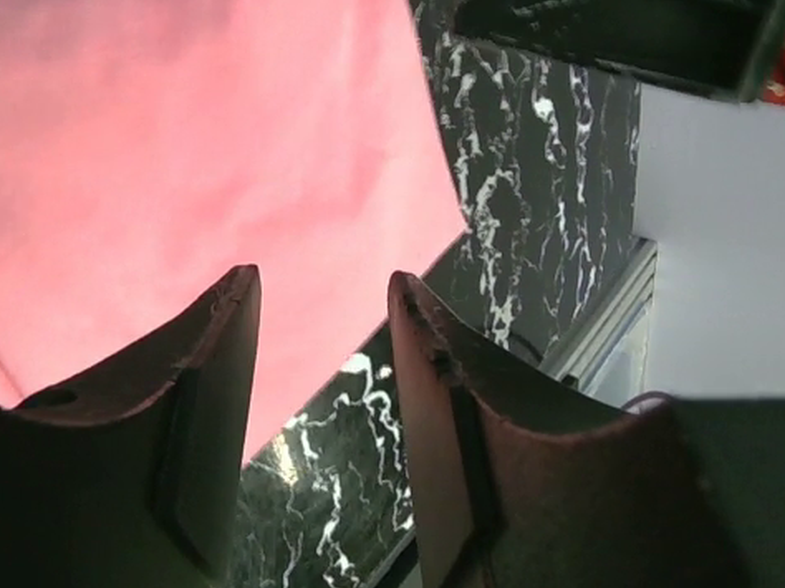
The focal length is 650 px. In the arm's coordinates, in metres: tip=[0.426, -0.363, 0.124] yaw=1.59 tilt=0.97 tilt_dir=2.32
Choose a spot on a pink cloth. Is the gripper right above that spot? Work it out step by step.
Pink cloth: at (91, 96)
Where the gripper would land: (149, 217)
Offset right in the image ≈ -0.017 m
Offset up in the image ≈ 0.037 m
Image right, in the arm's axes = (cos(yaw), sin(yaw)) = (cos(1.59), sin(1.59)) = (-0.019, 1.000)
Image up, in the arm's axes = (-sin(yaw), cos(yaw)) = (-1.000, -0.019)
Move = offset right × image right + offset up × image up = -0.017 × (-0.019, 1.000) + 0.037 × (-1.000, -0.019) = (-0.037, -0.018) m
New position = tip + move = (0.426, -0.363) + (-0.037, -0.018) = (0.389, -0.381) m
Distance to move = √((-0.037)² + (-0.018)²) = 0.041 m
Lined up (within 0.02 m)? 0.041 ≥ 0.02, so no
